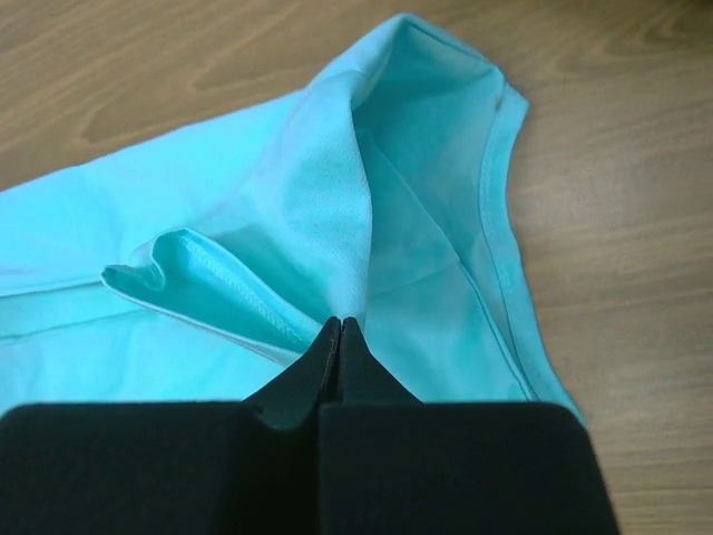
The distance from the camera to the surface at (51, 360) is 35.2 centimeters.
Between the surface at (386, 338) and the surface at (195, 394), the one closer to the camera is the surface at (386, 338).
From where the picture was taken, the surface at (5, 185) is about 36.2 centimeters away.
Measured from the camera, the surface at (316, 51) is 26.3 centimeters away.
The straight-line distance between the surface at (570, 144) and the surface at (386, 338) is 14.2 centimeters.
The distance from the camera to the surface at (570, 144) is 22.0 centimeters.
The surface at (626, 158) has a depth from the camera of 21.3 centimeters.
